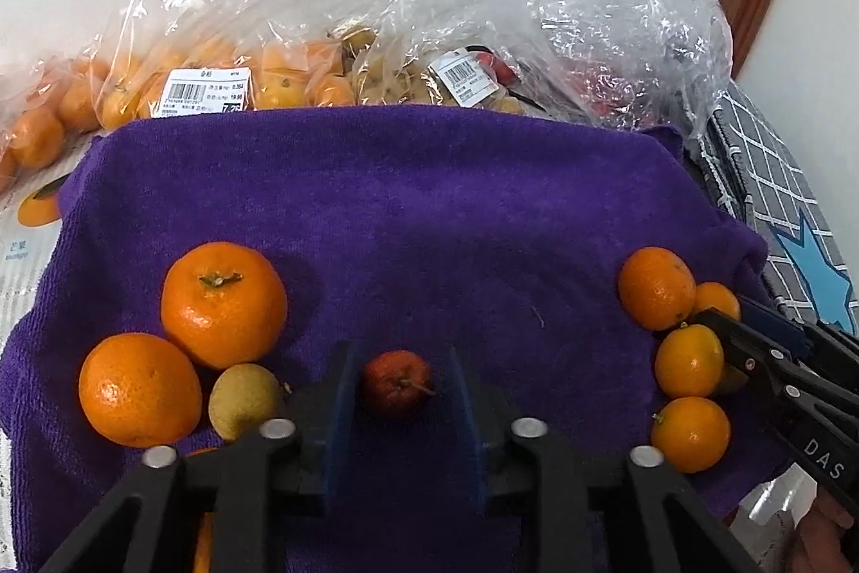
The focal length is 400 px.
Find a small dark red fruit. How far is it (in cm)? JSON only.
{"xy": [397, 382], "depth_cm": 11.5}
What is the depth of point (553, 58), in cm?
24.4
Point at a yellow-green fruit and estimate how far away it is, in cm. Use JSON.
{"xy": [245, 400], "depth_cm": 10.2}
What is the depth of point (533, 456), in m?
0.068
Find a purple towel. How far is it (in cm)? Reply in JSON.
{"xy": [409, 205], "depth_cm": 18.9}
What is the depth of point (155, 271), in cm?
13.8
